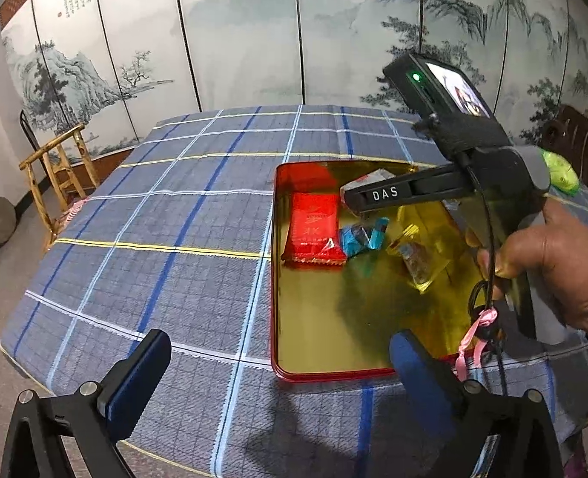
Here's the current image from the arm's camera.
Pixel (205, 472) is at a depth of 4.9 in.
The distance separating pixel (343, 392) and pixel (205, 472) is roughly 4.8 in.
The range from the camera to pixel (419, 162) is 15.7 in.
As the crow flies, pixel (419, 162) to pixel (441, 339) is 12.3 in.
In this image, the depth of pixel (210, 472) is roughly 4.9 in.
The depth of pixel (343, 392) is 6.7 in.
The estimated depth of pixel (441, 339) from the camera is 7.6 in.
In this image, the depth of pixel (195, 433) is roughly 5.8 in.
